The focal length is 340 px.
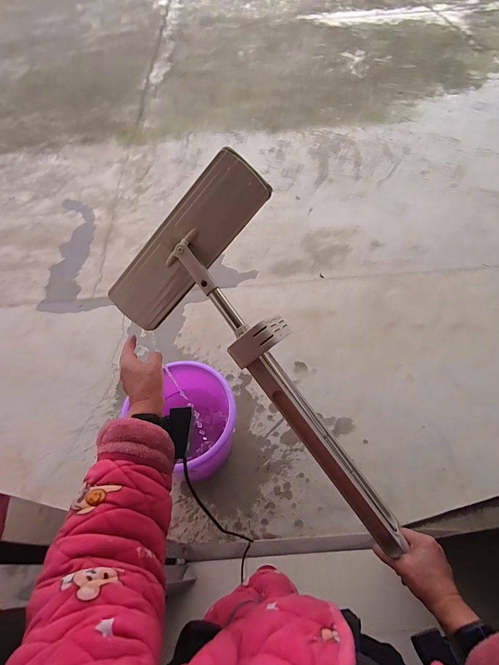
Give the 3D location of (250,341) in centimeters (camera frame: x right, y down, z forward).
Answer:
(0.1, 1.2, 46.9)

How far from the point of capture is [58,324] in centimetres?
202.0

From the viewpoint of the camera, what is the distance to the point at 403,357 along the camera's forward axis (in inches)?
72.22

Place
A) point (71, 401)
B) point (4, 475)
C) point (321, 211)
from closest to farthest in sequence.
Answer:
point (4, 475) < point (71, 401) < point (321, 211)

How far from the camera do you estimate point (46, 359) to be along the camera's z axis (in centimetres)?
187.2

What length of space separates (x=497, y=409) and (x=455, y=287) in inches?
32.84

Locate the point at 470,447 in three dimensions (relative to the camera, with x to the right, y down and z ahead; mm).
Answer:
(966, 504, 1508)

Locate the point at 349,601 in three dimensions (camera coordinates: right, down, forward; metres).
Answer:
(0.354, 0.948, 1.214)

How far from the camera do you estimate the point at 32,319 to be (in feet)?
6.819

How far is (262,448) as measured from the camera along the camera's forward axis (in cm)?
151.2

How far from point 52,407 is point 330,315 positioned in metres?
1.565

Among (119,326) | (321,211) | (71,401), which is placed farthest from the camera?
(321,211)

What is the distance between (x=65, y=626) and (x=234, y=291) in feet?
6.210

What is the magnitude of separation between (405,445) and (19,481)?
1.723 m

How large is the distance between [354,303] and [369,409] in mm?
674

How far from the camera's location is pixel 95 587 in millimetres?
296

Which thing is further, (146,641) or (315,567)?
(315,567)

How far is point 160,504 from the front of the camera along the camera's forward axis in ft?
1.348

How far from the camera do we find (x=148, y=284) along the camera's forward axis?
0.589 metres

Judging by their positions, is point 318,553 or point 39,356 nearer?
point 318,553

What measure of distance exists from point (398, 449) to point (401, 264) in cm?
127.7

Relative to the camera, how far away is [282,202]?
272.5 centimetres

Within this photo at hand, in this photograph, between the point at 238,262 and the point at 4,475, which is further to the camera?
the point at 238,262
